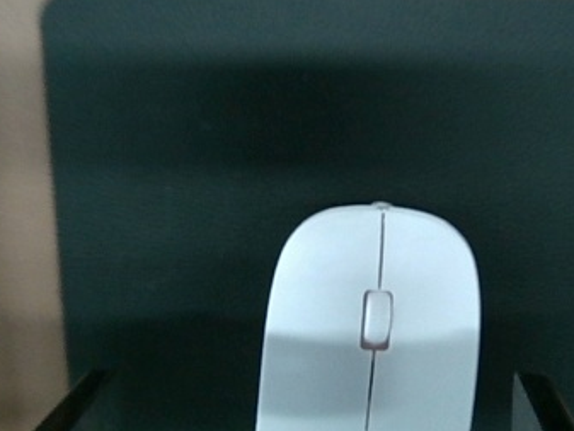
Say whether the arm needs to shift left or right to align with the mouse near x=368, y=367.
Right.
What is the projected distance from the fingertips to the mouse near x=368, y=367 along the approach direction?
1.6 cm.
